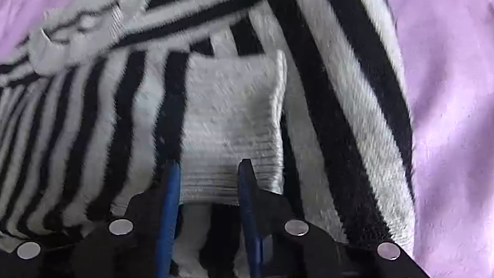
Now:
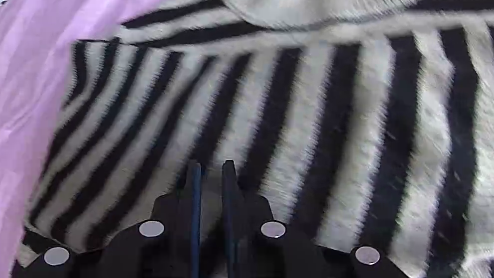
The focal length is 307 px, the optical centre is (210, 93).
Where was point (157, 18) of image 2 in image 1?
[2, 70]
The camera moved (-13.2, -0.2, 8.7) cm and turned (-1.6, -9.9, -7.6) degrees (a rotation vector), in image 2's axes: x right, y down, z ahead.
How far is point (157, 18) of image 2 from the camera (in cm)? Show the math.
In image 1: (2, 70)
Lens distortion: too large to triangulate
Estimated depth ~ 22.9 cm
